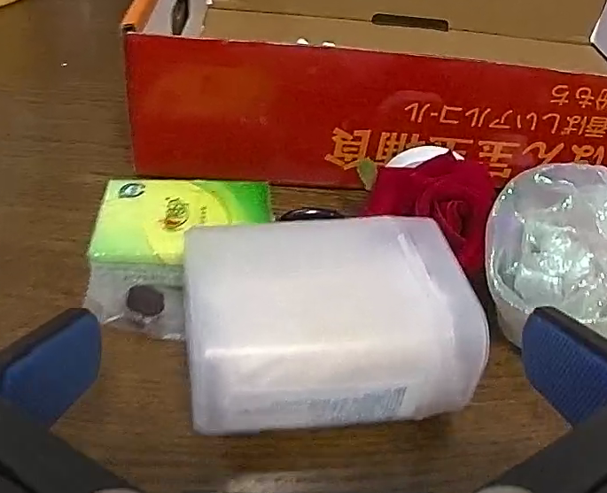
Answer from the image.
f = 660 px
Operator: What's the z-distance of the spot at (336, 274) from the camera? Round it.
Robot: 0.19 metres.
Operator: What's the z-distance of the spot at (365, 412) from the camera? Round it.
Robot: 0.18 metres.
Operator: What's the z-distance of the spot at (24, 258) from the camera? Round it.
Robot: 0.25 metres.
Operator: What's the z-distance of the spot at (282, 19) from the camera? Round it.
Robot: 0.46 metres.
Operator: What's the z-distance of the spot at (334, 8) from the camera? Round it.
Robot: 0.46 metres.
